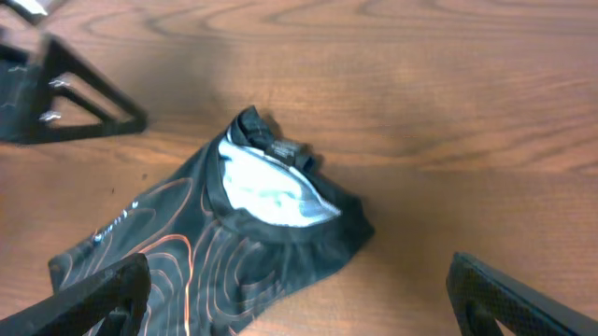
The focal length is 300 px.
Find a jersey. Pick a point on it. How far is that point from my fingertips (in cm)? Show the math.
Where the fingertips would meet: pixel (295, 278), depth ≈ 9.5 cm
Jersey: pixel (234, 258), depth ≈ 27.3 cm
Ahead = object depth - fingertip depth = 27.3 - 9.5 = 17.8 cm
Right of the fingertips ≈ -5.6 cm
Down from the fingertips ≈ 4.8 cm
Total distance = sqrt(ahead^2 + right^2 + down^2) = sqrt(17.8^2 + (-5.6)^2 + 4.8^2) = 19.3 cm
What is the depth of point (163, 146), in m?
0.359
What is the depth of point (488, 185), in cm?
29.6
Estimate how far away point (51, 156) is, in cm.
36.9
